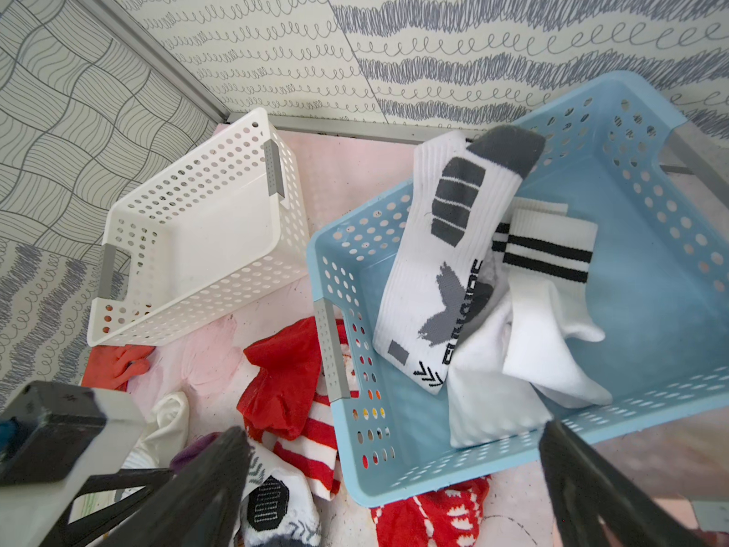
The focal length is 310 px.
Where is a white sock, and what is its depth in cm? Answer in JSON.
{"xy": [465, 179], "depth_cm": 22.2}
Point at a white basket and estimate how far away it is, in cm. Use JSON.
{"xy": [210, 230], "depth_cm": 47.9}
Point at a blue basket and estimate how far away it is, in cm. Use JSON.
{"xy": [711, 314], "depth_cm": 22.5}
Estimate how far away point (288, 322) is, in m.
0.374
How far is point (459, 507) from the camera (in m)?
0.219
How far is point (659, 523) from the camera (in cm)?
5.9
